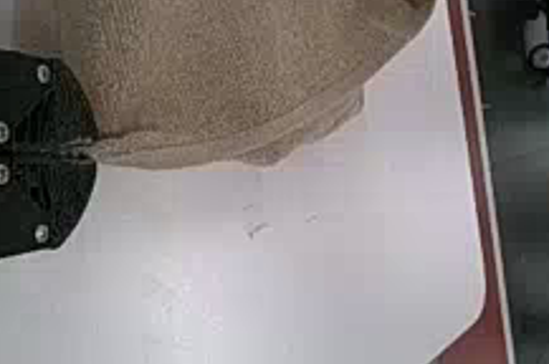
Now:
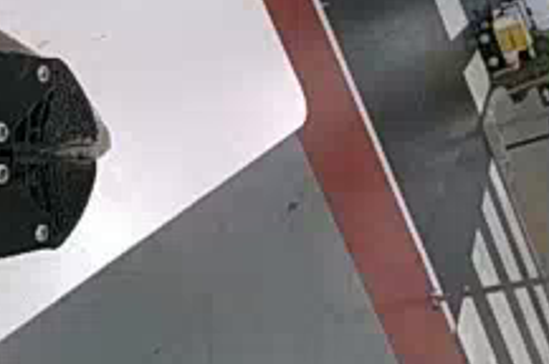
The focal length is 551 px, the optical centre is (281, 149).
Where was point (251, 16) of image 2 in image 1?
[454, 182]
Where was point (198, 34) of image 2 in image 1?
[400, 205]
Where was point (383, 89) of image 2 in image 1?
[520, 204]
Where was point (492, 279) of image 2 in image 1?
out of view
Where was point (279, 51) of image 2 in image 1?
[471, 225]
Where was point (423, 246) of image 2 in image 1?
out of view
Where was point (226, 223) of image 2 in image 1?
hidden
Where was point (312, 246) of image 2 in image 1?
hidden
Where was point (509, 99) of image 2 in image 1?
out of view
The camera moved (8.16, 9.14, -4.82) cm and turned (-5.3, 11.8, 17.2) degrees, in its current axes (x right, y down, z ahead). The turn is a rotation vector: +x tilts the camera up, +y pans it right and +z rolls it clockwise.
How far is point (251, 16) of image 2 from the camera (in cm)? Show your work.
In image 1: (454, 182)
Lens distortion: small
Corrected for the turn = (454, 182) rotated by (5.3, -11.8, -17.2) degrees = (332, 97)
Disparity in x = 332 - 251 = 81 px
Pixels from centre = 332 - 281 = 51 px
Depth = (focal length * move right - pixels from centre * move ahead) / disparity = (551 * 8.16 - 51 * (-4.82)) / 81 = (4496.16 - (-245.82)) / 81 = 4741.98 / 81 = 58.5 cm
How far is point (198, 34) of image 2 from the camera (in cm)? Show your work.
In image 1: (400, 205)
Lens distortion: small
Corrected for the turn = (400, 205) rotated by (5.3, -11.8, -17.2) degrees = (289, 134)
Disparity in y = 134 - 34 = 100 px
Pixels from centre = 134 - 149 = -15 px
Depth = (focal length * move down - pixels from centre * move ahead) / disparity = (551 * 9.14 - (-15) * (-4.82)) / 100 = (5036.14 - 72.3) / 100 = 4963.84 / 100 = 49.6 cm
